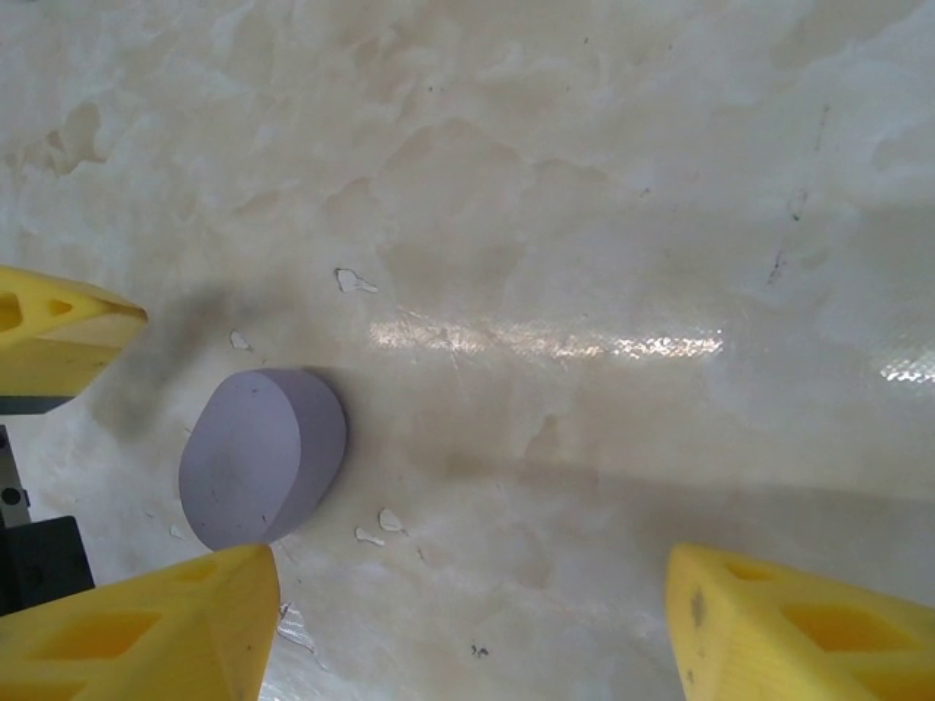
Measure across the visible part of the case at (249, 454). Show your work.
Real size ~ 4.3 cm
Endpoints: (196, 425), (324, 495)
Size in pixels = sqrt((324 - 196)**2 + (495 - 425)**2) = 146 px
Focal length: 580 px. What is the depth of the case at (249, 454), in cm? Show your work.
Distance from the camera = focal length * real size / size in pixels = 580 * 4.3 / 146 = 17.1 cm
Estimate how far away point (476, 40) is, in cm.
15.2
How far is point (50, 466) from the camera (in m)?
0.26
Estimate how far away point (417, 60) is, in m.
0.16
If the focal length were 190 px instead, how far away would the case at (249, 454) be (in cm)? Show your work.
Distance from the camera = focal length * real size / size in pixels = 190 * 4.3 / 146 = 5.6 cm
